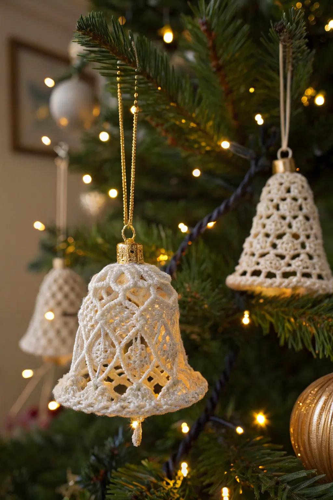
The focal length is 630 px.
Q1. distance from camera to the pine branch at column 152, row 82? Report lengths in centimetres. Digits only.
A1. 30.2

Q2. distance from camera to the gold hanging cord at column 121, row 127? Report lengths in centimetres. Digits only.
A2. 27.7

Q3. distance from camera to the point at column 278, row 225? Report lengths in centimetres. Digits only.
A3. 30.6

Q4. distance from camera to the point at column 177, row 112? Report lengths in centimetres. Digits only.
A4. 31.9

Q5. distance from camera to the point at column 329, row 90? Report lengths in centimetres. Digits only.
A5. 36.2

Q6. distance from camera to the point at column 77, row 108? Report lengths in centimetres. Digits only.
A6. 44.1

